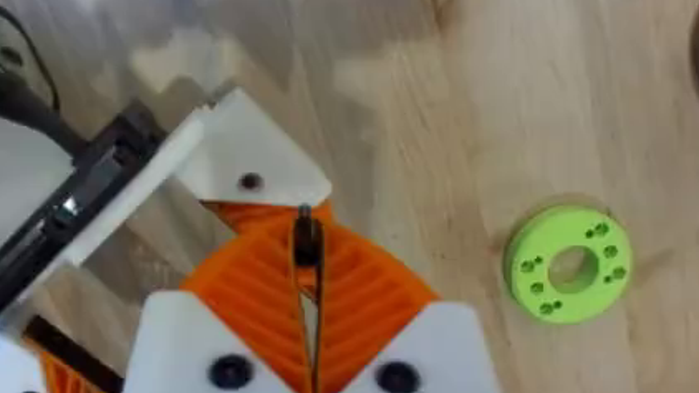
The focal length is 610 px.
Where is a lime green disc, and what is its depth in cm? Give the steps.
Pixel: (575, 232)
Endpoints: (524, 308), (613, 218)
Size in the image = √((613 - 524)² + (308 - 218)²) = 127 px
True size ≈ 8.7 cm
Depth = focal length × true size / size in the image = 610 × 8.7 / 127 = 41.8 cm
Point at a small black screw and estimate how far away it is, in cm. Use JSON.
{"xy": [395, 375], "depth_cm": 13.9}
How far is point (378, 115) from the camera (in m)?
0.408
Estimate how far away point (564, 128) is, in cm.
42.1
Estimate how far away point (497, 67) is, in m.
0.404
